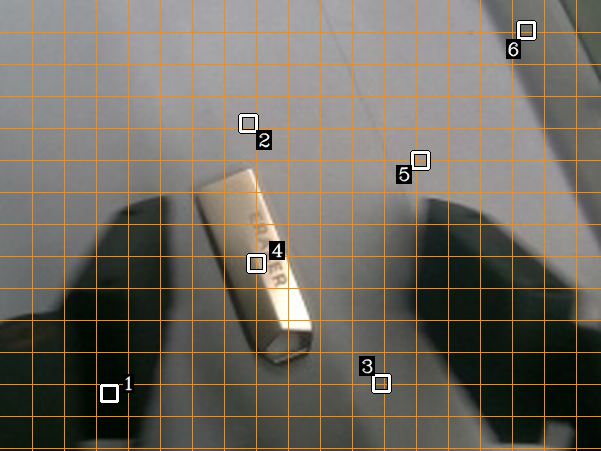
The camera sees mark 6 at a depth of 5 in.
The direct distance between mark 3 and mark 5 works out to 2 in.
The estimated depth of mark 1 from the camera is 3 in.
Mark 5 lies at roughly 4 in from the camera.
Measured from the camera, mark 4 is 4 in away.
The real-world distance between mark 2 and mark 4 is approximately 1 in.
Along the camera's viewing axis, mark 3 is 4 in out.
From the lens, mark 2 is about 4 in away.
